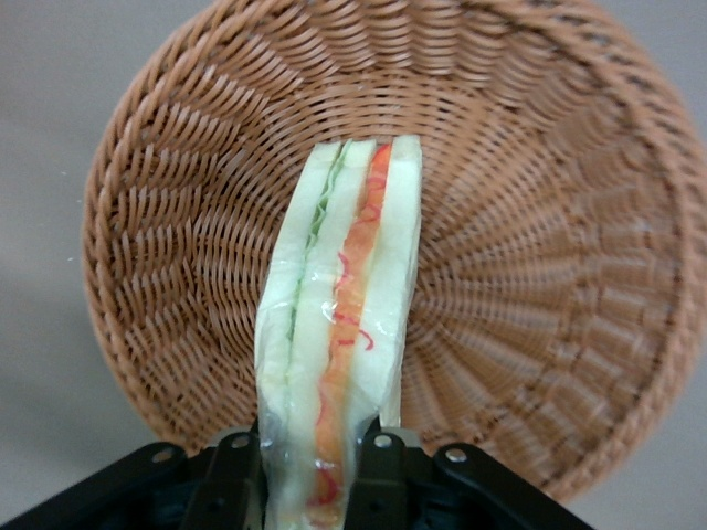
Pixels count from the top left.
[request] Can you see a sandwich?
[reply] yep
